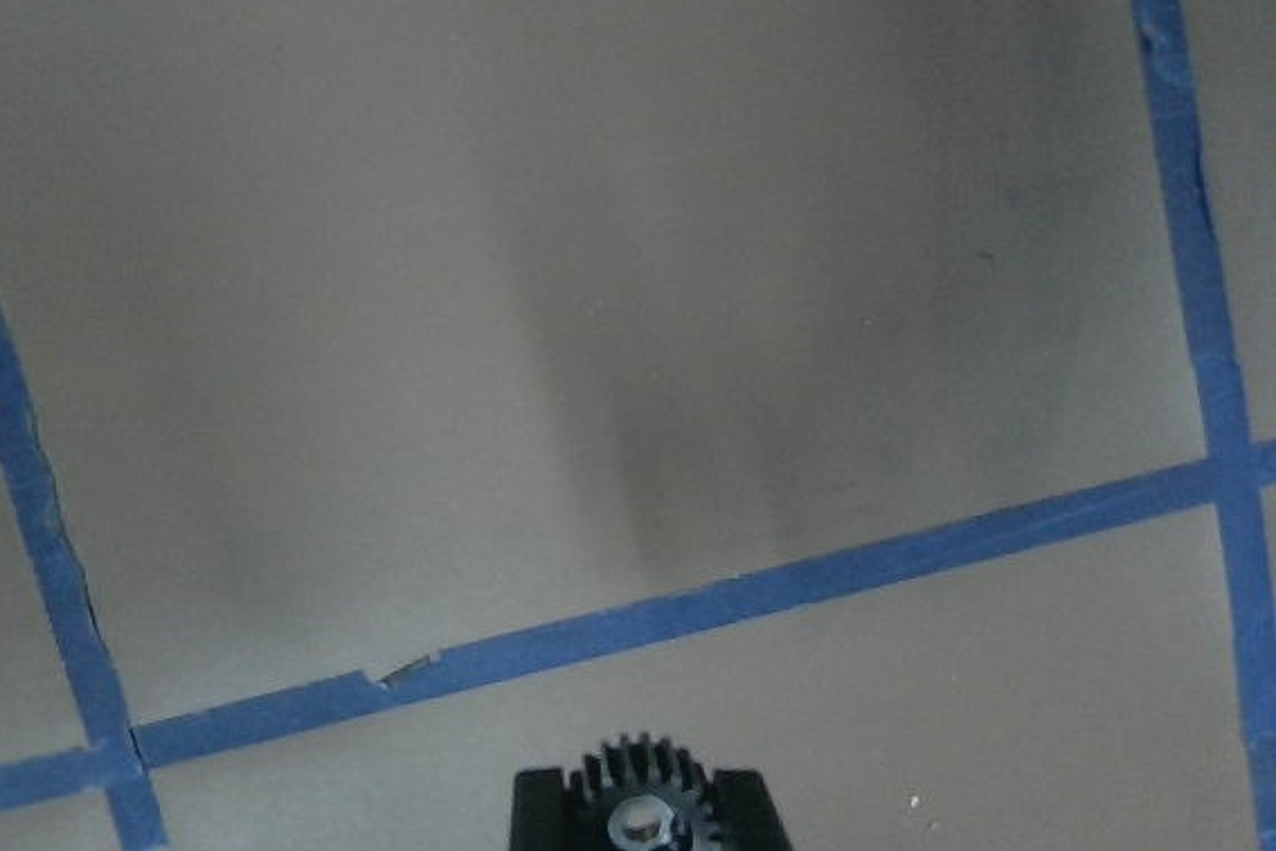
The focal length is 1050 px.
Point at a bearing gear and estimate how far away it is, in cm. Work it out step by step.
Pixel: (642, 807)
Edges: (570, 825), (713, 814)
Span in the image = sqrt((713 - 570)**2 + (825 - 814)**2) = 143 px
Actual span ~ 1.9 cm
Distance from the camera = focal length * actual span / span in the image = 1050 * 1.9 / 143 = 14.0 cm
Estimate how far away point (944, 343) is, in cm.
21.9
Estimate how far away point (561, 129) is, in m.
0.208
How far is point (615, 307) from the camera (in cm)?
21.4
